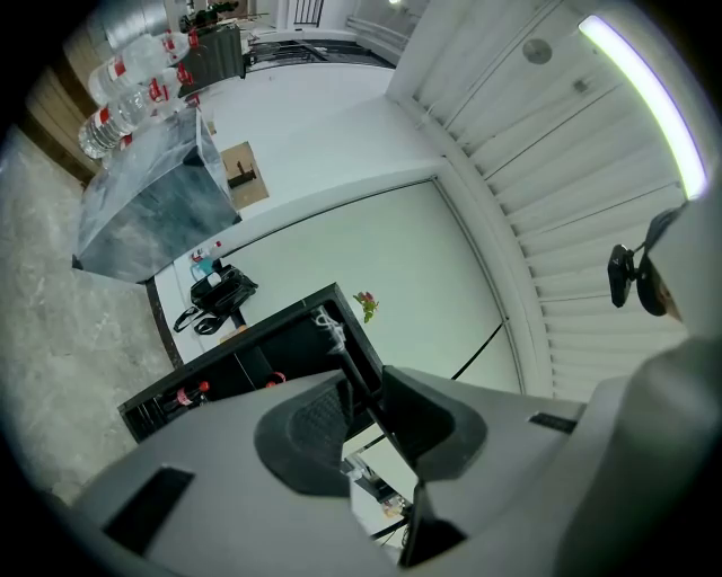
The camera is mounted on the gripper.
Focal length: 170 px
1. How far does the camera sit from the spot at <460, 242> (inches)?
about 60.9 in
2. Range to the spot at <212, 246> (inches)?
about 32.2 in
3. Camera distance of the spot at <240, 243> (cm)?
about 102.5 cm
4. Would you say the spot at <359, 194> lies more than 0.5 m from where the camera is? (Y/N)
Y
